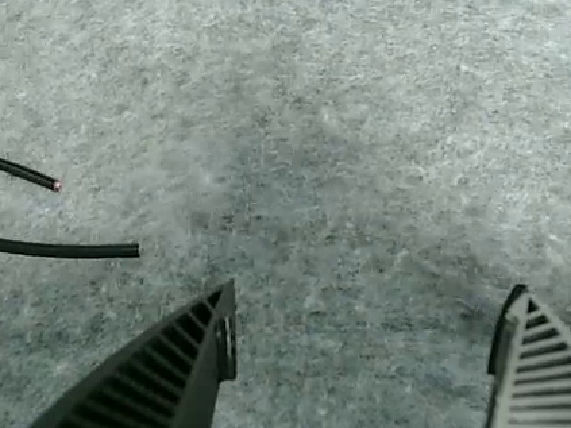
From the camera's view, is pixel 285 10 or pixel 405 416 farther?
pixel 285 10

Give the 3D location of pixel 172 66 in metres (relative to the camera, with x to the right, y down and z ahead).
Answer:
(-0.047, -0.061, 0.254)

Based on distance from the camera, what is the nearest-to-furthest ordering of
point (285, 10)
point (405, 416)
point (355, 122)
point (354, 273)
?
point (405, 416) → point (354, 273) → point (355, 122) → point (285, 10)

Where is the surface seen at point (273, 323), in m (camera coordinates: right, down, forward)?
(-0.004, 0.036, 0.203)

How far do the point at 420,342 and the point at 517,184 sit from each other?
0.072 meters

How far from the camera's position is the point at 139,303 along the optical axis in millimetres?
207

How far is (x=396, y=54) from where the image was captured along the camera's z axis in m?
0.255

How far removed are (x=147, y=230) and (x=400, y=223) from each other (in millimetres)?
91

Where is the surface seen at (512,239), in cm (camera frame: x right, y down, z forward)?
(7.9, 0.9, 21.6)

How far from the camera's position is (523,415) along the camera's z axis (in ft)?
0.290

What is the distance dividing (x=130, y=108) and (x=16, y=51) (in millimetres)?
61

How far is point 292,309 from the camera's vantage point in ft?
0.671

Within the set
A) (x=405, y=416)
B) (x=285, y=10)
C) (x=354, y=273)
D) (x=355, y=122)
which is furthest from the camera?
(x=285, y=10)

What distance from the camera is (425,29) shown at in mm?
262

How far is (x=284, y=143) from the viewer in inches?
9.26

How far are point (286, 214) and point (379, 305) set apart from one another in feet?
0.153

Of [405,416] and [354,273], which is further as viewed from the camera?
[354,273]

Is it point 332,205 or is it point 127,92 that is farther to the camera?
point 127,92

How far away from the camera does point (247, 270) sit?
0.212 meters

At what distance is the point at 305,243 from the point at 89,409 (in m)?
0.132

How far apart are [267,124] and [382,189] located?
52 mm

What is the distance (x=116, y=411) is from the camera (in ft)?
0.302

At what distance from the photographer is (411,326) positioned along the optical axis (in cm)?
20.2
